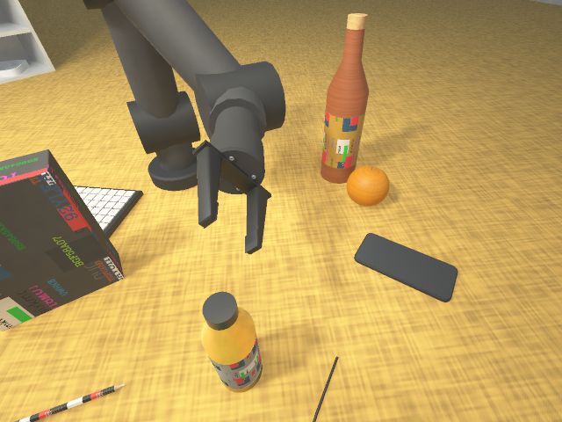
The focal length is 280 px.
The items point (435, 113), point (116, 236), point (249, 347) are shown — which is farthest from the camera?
point (435, 113)

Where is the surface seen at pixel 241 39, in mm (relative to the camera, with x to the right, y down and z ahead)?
(-229, -1007, 1653)

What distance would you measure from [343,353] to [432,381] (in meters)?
0.104

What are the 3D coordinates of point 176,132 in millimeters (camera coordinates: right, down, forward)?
(-203, -152, 545)

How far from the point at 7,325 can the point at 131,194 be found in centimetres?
28.1

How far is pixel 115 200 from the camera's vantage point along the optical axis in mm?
572

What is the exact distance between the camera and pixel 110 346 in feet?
1.228

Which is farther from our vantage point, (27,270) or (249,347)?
(27,270)

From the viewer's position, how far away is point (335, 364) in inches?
13.68

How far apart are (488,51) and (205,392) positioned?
68.61 inches

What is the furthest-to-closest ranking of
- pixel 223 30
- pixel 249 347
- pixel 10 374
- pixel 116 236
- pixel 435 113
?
pixel 223 30 > pixel 435 113 > pixel 116 236 > pixel 10 374 > pixel 249 347

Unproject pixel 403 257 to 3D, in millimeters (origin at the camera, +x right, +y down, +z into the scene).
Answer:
(199, 75, 457)

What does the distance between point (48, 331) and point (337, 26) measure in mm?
2096

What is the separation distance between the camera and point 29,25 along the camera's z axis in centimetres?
117.5

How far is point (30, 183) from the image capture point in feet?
1.013

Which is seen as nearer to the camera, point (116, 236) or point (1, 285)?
point (1, 285)

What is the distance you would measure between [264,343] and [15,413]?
29.2cm

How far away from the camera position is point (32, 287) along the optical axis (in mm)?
379

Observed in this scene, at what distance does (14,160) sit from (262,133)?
29.9cm

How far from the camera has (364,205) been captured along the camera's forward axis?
540mm

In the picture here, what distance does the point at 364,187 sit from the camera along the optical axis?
51.3 cm

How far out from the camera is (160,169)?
2.024 feet
